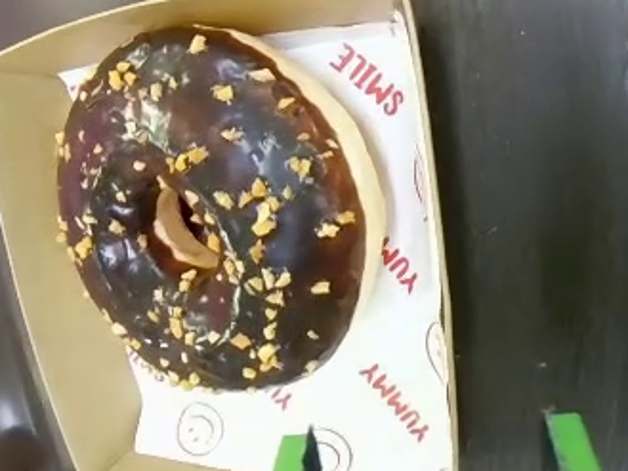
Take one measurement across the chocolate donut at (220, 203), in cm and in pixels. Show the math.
Physical size ~ 8.2 cm
Edges: (221, 29), (221, 388)
Size in pixels = 388 - 29 = 359 px
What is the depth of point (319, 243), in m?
0.142
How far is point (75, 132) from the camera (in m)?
0.151
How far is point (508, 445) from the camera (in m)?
0.184
